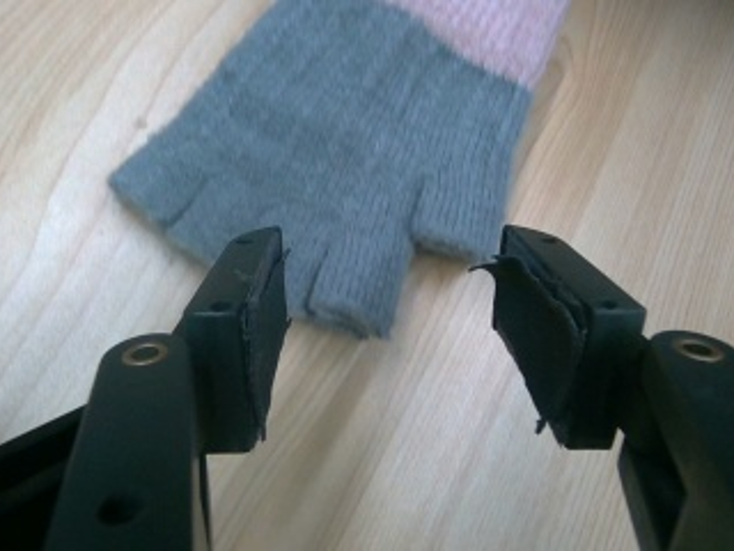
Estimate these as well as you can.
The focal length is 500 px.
From the lens, the glove @ [345, 138] is about 16.9 centimetres away.
A string stretched from the glove @ [345, 138] to the spot at [634, 485] would measure 13.2 centimetres.
The z-distance from the camera to the spot at [464, 480] is 15.3 centimetres.
The Euclidean distance from the spot at [464, 480] to the spot at [725, 334] measures 11.4 centimetres.
In camera coordinates, the spot at [480, 60] has a depth of 18.9 centimetres.
The range from the camera to the spot at [79, 375] is 14.3 centimetres.
From the look of it, the spot at [652, 455] is 7.2 centimetres from the camera.
The z-distance from the camera to the spot at [634, 485] is 7.2 centimetres.
